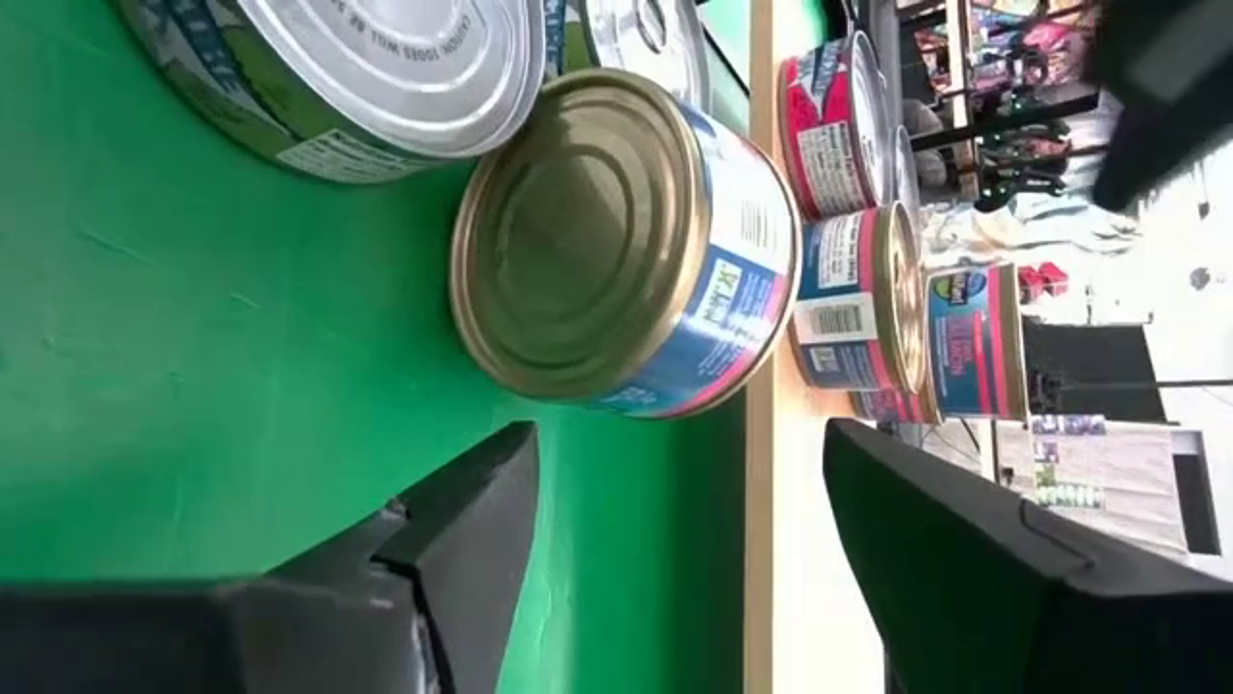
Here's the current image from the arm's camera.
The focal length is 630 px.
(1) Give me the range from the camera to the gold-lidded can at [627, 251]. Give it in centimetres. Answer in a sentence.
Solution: Seen from the camera, the gold-lidded can at [627, 251] lies at a depth of 13.4 centimetres.
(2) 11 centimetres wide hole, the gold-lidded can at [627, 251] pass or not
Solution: yes
